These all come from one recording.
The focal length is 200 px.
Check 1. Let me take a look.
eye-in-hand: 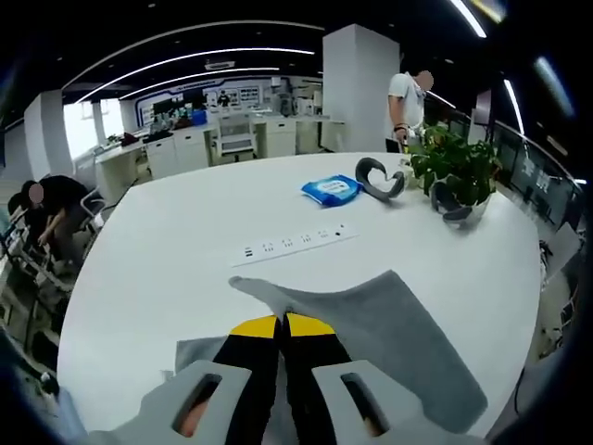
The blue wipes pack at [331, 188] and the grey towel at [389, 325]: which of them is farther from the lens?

That would be the blue wipes pack.

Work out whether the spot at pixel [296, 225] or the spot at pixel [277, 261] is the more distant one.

The spot at pixel [296, 225], I'd say.

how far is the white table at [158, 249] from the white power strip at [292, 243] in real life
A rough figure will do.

It's about 313 mm.

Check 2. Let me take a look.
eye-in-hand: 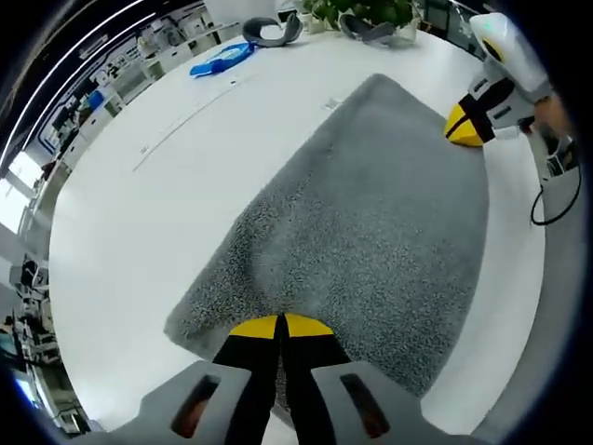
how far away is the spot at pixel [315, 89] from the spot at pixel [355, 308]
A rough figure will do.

Around 272 mm.

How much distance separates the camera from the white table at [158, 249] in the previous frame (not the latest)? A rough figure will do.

The white table at [158, 249] in the previous frame (not the latest) sits about 381 mm away.

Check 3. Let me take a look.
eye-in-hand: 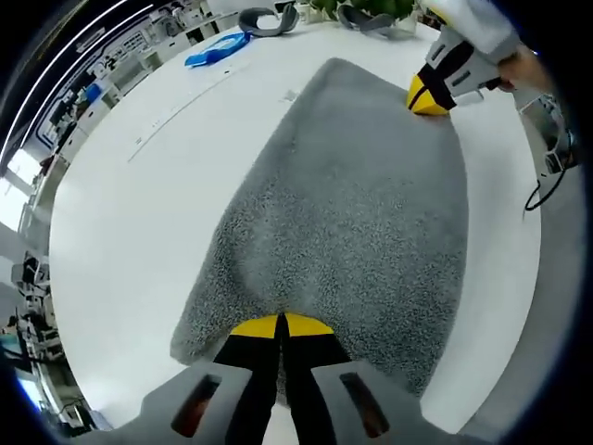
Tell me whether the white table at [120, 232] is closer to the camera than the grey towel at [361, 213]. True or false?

False.

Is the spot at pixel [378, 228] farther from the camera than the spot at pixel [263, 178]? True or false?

False.

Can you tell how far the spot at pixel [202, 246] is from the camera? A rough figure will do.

Somewhere near 150 mm.

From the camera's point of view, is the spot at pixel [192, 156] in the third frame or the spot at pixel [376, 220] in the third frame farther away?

Looks like the spot at pixel [192, 156] in the third frame.

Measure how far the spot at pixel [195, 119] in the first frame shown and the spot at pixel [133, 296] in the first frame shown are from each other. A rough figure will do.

Best guess: 3244 mm.

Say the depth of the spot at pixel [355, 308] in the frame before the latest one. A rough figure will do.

The spot at pixel [355, 308] in the frame before the latest one sits about 106 mm away.

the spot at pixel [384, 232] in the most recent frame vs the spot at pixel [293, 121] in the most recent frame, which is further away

The spot at pixel [293, 121] in the most recent frame is the farther one.

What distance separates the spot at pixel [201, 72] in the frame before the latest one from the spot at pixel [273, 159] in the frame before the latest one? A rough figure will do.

Approximately 398 mm.

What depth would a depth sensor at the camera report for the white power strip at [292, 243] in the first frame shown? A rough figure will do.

About 409 mm from the camera.

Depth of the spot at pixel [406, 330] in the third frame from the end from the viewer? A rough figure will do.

Depth: 231 mm.

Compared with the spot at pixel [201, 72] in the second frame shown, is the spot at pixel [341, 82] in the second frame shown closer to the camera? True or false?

True.

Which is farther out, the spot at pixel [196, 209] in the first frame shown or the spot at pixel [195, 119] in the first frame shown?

The more distant is the spot at pixel [195, 119] in the first frame shown.

